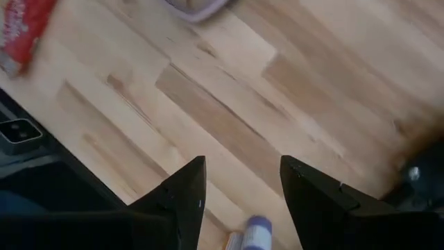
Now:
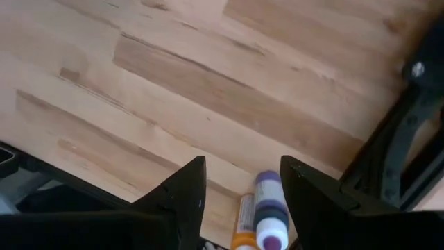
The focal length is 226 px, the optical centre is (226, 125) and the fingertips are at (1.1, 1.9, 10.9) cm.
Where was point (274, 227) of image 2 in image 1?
out of view
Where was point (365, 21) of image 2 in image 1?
[379, 117]
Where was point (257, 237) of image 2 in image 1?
out of view
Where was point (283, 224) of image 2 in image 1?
out of view
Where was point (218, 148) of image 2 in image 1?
[221, 182]
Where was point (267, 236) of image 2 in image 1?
out of view
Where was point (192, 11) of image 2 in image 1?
[236, 64]
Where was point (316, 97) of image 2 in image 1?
[321, 166]
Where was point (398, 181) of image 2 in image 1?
out of view
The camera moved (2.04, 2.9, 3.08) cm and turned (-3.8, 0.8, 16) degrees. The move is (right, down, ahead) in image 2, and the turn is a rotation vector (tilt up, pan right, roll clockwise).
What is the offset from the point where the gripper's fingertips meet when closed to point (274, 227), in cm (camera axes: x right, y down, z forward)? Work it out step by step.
Same point in image 1: out of view, so can't triangulate
Depth ≈ 19.4 cm
Right of the camera = (x - centre x) · depth / focal length = (274 - 226) · 19.4 / 226 = 4.1 cm
Down from the camera = (y - centre y) · depth / focal length = (227 - 125) · 19.4 / 226 = 8.8 cm
Offset = (right, down, depth) - fingertips = (4.1, 8.8, 19.4) - (1.1, 1.9, 10.9) = (3.0, 6.9, 8.5) cm
Between the fingers? no
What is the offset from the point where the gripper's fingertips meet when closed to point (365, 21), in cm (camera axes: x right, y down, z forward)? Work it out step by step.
Same point in image 1: (379, 117)
Lens distortion: small
With the camera's turn undone = (379, 117) rotated by (3.8, -0.8, -16) degrees = (366, 61)
Shift in y = 61 - 21 = 40 px
Pixels from centre = 61 - 125 = -64 px
Depth = (focal length · move down - pixels from centre · move ahead) / shift = (226 · 2.9 - (-64) · 3.08) / 40 = (655.4 - (-197.12)) / 40 = 852.52 / 40 = 21.3 cm
Right of the camera ≈ 13.4 cm
Down from the camera ≈ -10.0 cm
Offset = (right, down, depth) - fingertips = (13.4, -10.0, 21.3) - (1.1, 1.9, 10.9) = (12.3, -11.9, 10.4) cm
Between the fingers? no
